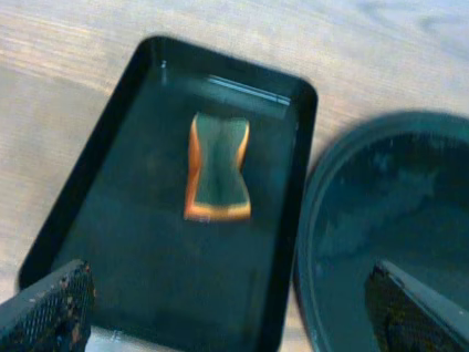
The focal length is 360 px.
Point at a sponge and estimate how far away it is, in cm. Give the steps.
Pixel: (218, 167)
Endpoints: (216, 221), (223, 118)
Size in the image = sqrt((223 - 216)^2 + (221 - 118)^2) = 103 px
Real size: about 9.7 cm
Depth = focal length * real size / size in the image = 360 * 9.7 / 103 = 33.9 cm
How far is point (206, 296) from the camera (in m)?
0.292
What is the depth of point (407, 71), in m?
0.458
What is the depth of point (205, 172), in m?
0.312
